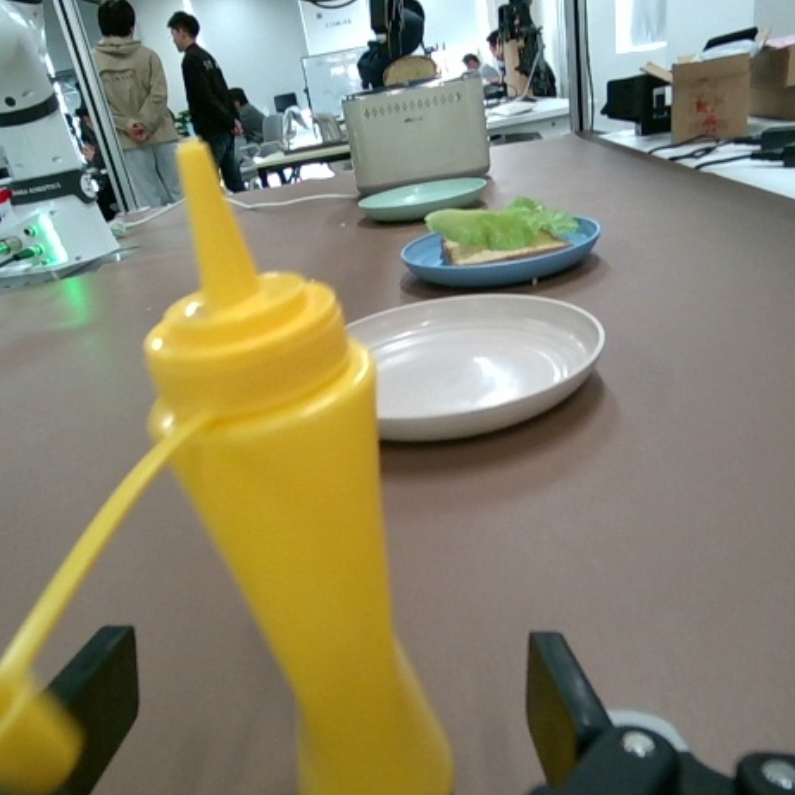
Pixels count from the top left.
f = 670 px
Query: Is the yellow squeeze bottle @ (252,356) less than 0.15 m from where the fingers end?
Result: Yes.
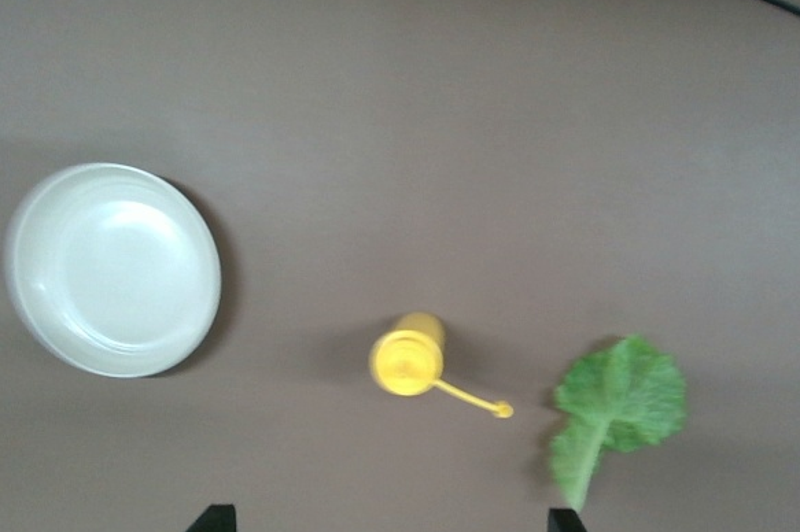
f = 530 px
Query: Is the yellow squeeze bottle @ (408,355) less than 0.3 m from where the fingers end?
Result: Yes.
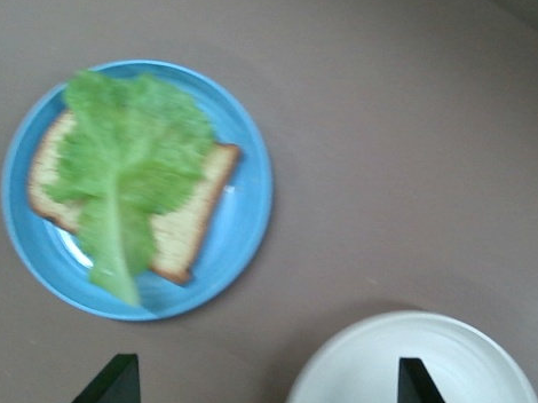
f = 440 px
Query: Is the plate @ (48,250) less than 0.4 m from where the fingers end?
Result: Yes.
